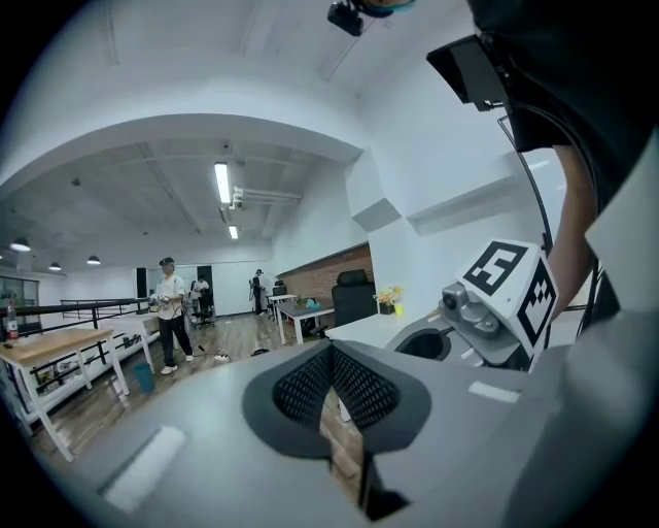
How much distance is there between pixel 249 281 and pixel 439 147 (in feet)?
18.88

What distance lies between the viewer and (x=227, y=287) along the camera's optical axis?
15.700ft

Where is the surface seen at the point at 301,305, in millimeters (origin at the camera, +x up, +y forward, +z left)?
(-537, 2008, 371)

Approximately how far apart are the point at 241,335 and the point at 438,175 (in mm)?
4078

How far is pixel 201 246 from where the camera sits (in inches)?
178.47

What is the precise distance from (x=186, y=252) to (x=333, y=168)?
556.1 cm

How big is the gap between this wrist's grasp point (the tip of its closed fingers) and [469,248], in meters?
1.19

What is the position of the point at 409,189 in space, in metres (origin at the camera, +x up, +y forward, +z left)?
(0.569, 1.026, -0.599)

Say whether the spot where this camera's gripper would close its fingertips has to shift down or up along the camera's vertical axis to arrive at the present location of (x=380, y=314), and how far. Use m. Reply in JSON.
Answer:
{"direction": "down", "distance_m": 0.339}

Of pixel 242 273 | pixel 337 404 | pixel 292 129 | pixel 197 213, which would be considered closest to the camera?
pixel 292 129

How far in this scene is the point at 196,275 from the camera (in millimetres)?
4460

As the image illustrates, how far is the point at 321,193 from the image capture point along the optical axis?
226.3cm

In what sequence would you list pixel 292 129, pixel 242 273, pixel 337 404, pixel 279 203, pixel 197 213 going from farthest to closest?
pixel 242 273 → pixel 197 213 → pixel 279 203 → pixel 337 404 → pixel 292 129

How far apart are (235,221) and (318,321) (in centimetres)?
369.3

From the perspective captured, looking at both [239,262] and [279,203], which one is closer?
[279,203]

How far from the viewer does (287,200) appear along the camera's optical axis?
9.797ft

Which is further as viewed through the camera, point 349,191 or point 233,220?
point 233,220

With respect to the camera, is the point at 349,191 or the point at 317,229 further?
the point at 317,229

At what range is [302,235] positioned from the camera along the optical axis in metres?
3.02

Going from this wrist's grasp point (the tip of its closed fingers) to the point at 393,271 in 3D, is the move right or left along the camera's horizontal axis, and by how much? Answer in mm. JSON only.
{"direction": "right", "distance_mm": 512}

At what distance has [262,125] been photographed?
788mm

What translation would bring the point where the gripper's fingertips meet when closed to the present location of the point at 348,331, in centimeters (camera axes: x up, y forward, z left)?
(-35.6, 80.5, -11.1)

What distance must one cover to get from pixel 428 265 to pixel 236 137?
1722 mm

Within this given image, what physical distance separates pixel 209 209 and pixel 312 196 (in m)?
3.27

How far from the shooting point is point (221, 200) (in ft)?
8.61

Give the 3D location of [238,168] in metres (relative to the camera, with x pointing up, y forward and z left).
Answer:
(1.821, 2.420, 1.710)

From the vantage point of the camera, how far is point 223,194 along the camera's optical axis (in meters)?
2.46
